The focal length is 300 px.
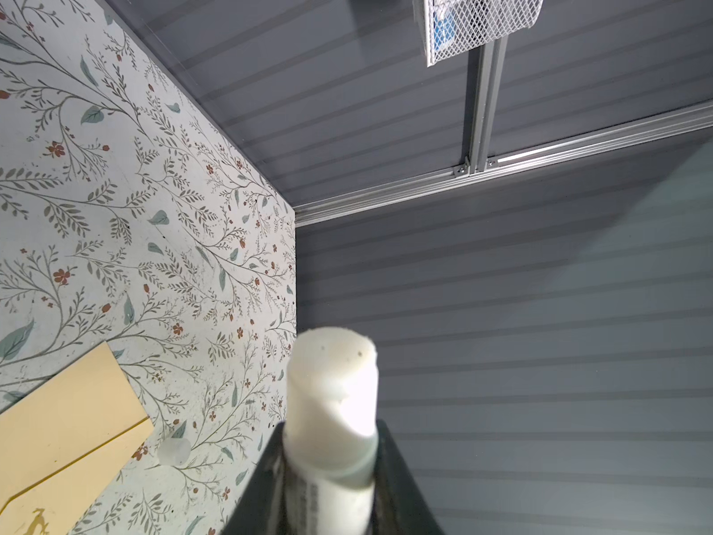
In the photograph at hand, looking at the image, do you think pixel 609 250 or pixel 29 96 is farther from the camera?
pixel 609 250

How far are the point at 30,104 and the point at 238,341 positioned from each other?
355mm

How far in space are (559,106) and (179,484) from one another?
808 mm

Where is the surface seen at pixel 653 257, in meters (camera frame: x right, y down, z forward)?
(0.522, -0.017, 0.585)

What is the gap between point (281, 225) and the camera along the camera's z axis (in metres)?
0.693

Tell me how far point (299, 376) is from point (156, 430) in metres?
0.357

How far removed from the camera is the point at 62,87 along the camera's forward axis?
0.270m

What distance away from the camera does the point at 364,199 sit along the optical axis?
0.768 metres

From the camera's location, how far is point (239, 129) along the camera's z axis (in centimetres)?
55.8

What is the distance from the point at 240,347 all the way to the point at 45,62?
0.391 metres

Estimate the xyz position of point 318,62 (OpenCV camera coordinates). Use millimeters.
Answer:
(-60, -294, 457)

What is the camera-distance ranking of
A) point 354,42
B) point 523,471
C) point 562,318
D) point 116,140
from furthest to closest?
point 562,318 → point 523,471 → point 354,42 → point 116,140

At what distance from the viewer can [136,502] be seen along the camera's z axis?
0.927ft

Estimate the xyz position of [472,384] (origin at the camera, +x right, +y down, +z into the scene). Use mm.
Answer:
(217, 210, 599)

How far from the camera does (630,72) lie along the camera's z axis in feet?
1.749

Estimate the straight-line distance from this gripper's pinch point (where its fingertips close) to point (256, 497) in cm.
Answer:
3.3

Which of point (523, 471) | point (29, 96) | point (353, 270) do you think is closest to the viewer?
point (29, 96)

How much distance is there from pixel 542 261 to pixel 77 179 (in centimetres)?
73.7

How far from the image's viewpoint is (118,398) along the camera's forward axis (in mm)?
278

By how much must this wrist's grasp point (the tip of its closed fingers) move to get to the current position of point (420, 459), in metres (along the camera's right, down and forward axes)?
(0.128, 0.291, 0.491)

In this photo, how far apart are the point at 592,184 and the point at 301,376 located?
777 mm

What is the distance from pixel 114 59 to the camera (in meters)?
0.330

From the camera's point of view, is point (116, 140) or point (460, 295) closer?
point (116, 140)

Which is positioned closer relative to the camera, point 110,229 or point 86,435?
point 86,435

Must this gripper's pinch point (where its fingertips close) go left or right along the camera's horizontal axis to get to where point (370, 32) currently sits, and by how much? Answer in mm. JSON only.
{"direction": "right", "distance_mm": 27}

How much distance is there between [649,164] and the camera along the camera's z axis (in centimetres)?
63.4

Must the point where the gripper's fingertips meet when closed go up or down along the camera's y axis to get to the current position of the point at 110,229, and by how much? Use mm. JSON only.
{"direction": "up", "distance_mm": 89}
